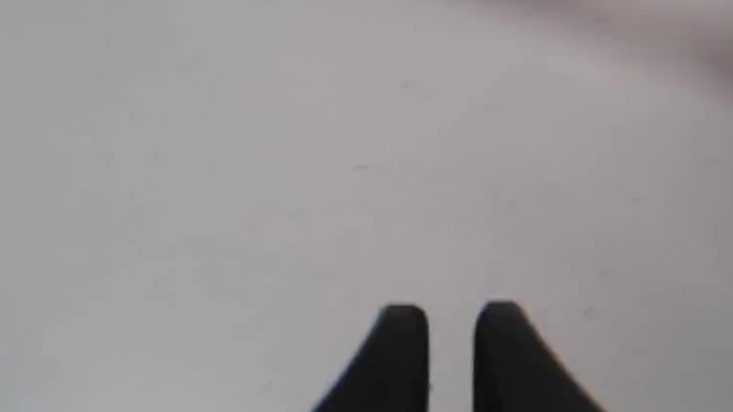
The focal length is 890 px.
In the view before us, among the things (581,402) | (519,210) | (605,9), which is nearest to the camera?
(581,402)

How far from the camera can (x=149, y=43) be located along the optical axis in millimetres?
259

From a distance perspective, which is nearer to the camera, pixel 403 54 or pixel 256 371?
pixel 256 371

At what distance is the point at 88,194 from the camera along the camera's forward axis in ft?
0.754

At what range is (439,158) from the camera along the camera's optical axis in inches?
9.89

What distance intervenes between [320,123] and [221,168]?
0.031 m

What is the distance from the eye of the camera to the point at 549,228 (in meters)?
0.244

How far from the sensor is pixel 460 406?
0.212 metres

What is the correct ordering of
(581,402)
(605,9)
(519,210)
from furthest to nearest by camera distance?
(605,9) → (519,210) → (581,402)

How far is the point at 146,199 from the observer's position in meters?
0.231

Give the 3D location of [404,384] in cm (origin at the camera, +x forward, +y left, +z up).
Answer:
(9.4, -0.4, -1.9)

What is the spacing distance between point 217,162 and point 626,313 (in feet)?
0.379

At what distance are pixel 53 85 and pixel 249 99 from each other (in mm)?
51

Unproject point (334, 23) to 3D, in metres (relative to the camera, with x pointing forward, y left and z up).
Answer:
(0.273, 0.010, 0.057)

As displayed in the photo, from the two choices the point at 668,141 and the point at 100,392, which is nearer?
the point at 100,392

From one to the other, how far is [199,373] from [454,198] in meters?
0.082

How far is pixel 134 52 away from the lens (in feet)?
0.840

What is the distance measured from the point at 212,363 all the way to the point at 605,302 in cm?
10.1

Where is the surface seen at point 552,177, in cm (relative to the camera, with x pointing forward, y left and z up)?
(25.3, -5.4, 0.8)

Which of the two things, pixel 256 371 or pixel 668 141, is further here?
pixel 668 141

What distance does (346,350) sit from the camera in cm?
21.6

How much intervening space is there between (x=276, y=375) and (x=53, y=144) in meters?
0.085

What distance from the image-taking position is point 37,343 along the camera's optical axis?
20.8cm
